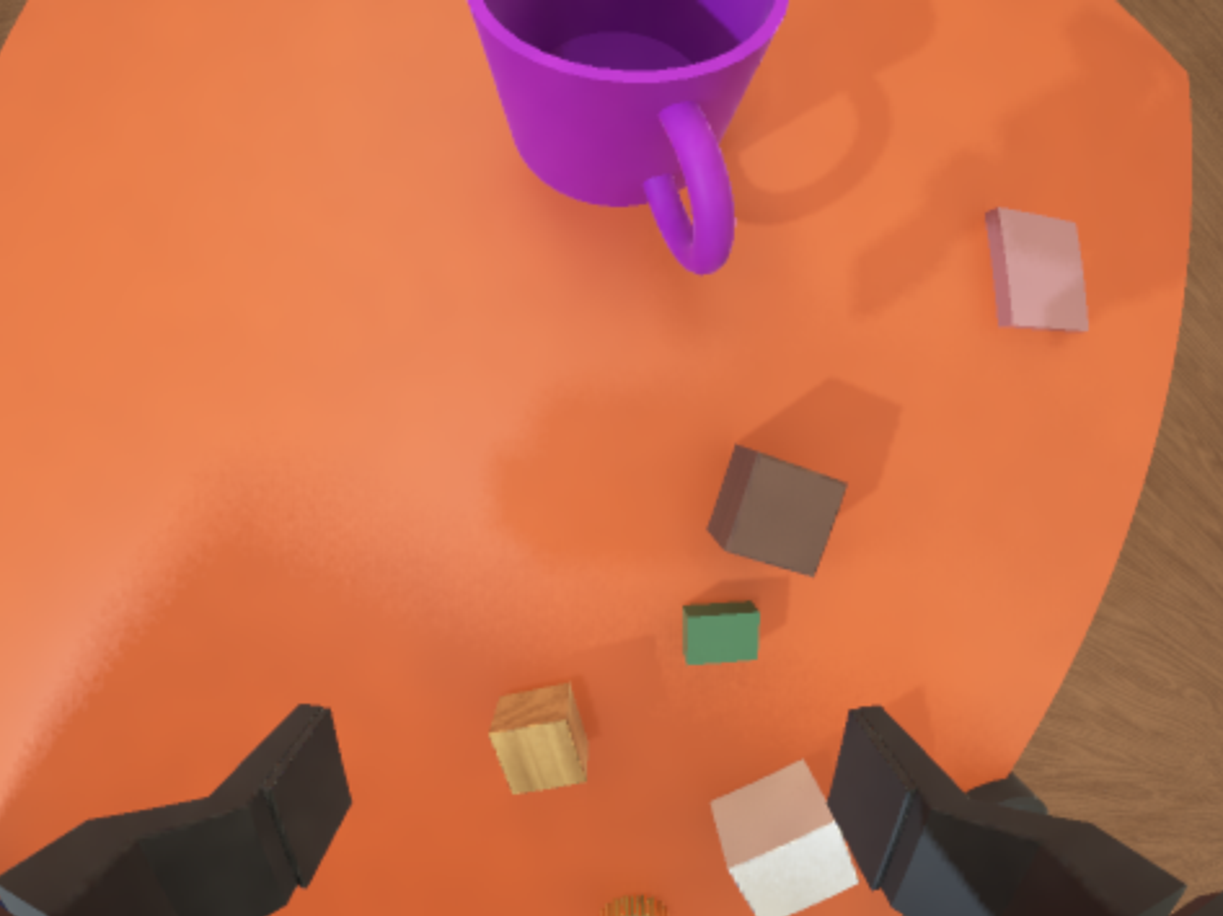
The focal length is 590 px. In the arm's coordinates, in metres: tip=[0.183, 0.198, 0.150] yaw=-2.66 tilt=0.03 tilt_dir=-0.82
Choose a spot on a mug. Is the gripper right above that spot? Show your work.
Mug: pixel (624, 112)
Spot straight below the gripper: (592, 565)
Gap right in the image: about 0.007 m
Gap up in the image: about 0.125 m
Image right, in the arm's axes = (cos(yaw), sin(yaw)) = (cos(-2.66), sin(-2.66)) = (-0.886, -0.463)
Image up, in the arm's axes = (-sin(yaw), cos(yaw)) = (0.463, -0.886)
Move = gap right * image right + gap up * image up = 0.007 * (-0.886, -0.463) + 0.125 * (0.463, -0.886) = (0.052, -0.114) m
Goal = tip + move = (0.183, 0.198) + (0.052, -0.114) = (0.235, 0.084) m
Distance to move = sqrt(0.052^2 + (-0.114)^2) = 0.125 m
Lined up (within 0.02 m)? 0.125 >= 0.02, so no
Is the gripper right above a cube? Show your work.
Cube: pixel (774, 511)
Spot straight below the gripper: (592, 565)
Gap right in the image: about 0.053 m
Gap up in the image: about 0.026 m
Image right, in the arm's axes = (cos(yaw), sin(yaw)) = (cos(-2.66), sin(-2.66)) = (-0.886, -0.463)
Image up, in the arm's axes = (-sin(yaw), cos(yaw)) = (0.463, -0.886)
Move = gap right * image right + gap up * image up = 0.053 * (-0.886, -0.463) + 0.026 * (0.463, -0.886) = (-0.035, -0.048) m
Goal = tip + move = (0.183, 0.198) + (-0.035, -0.048) = (0.148, 0.150) m
Distance to move = sqrt((-0.035)^2 + (-0.048)^2) = 0.059 m
Lined up (within 0.02 m)? 0.059 >= 0.02, so no
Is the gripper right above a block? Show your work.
Block: pixel (720, 632)
Spot straight below the gripper: (592, 565)
Gap right in the image: about 0.043 m
Gap up in the image: about -0.020 m
Image right, in the arm's axes = (cos(yaw), sin(yaw)) = (cos(-2.66), sin(-2.66)) = (-0.886, -0.463)
Image up, in the arm's axes = (-sin(yaw), cos(yaw)) = (0.463, -0.886)
Move = gap right * image right + gap up * image up = 0.043 * (-0.886, -0.463) + (-0.020) * (0.463, -0.886) = (-0.047, -0.002) m
Goal = tip + move = (0.183, 0.198) + (-0.047, -0.002) = (0.136, 0.196) m
Distance to move = sqrt((-0.047)^2 + (-0.002)^2) = 0.047 m
Lined up (within 0.02 m)? 0.047 >= 0.02, so no
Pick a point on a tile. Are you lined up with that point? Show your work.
Tile: pixel (1035, 272)
Spot straight below the gripper: (592, 565)
Gap right in the image: about 0.175 m
Gap up in the image: about 0.117 m
Image right, in the arm's axes = (cos(yaw), sin(yaw)) = (cos(-2.66), sin(-2.66)) = (-0.886, -0.463)
Image up, in the arm's axes = (-sin(yaw), cos(yaw)) = (0.463, -0.886)
Move = gap right * image right + gap up * image up = 0.175 * (-0.886, -0.463) + 0.117 * (0.463, -0.886) = (-0.101, -0.185) m
Goal = tip + move = (0.183, 0.198) + (-0.101, -0.185) = (0.082, 0.013) m
Distance to move = sqrt((-0.101)^2 + (-0.185)^2) = 0.211 m
Lined up (within 0.02 m)? 0.211 >= 0.02, so no
